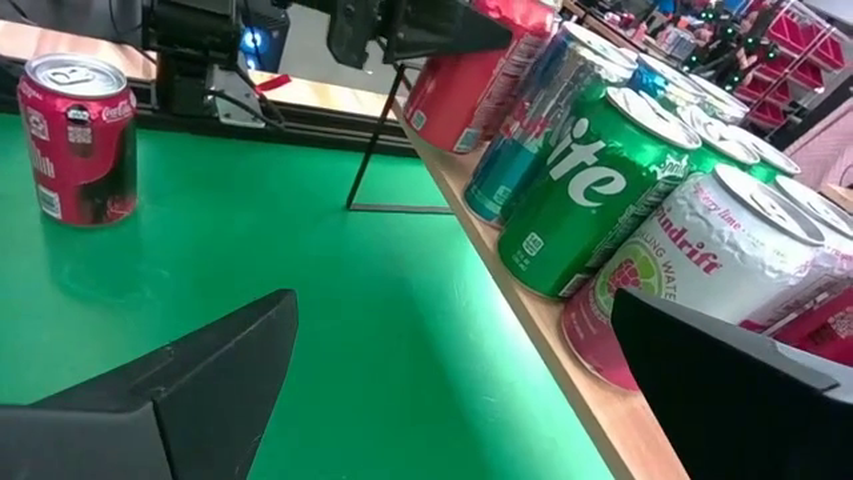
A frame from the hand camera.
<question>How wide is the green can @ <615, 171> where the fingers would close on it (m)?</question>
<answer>0.061</answer>
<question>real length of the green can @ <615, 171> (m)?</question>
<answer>0.121</answer>
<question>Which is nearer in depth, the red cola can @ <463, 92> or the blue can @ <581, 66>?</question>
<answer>blue can</answer>
